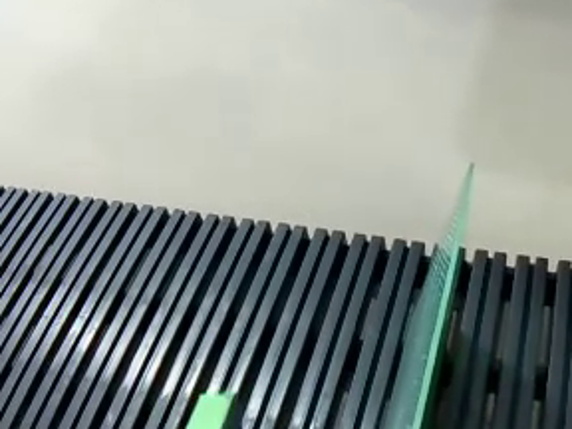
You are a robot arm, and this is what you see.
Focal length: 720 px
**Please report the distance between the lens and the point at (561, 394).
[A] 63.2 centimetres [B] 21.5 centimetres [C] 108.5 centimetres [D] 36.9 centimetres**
B

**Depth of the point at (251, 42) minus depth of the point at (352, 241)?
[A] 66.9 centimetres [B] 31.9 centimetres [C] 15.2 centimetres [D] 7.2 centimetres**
C

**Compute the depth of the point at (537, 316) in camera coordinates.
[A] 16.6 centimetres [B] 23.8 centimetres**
B

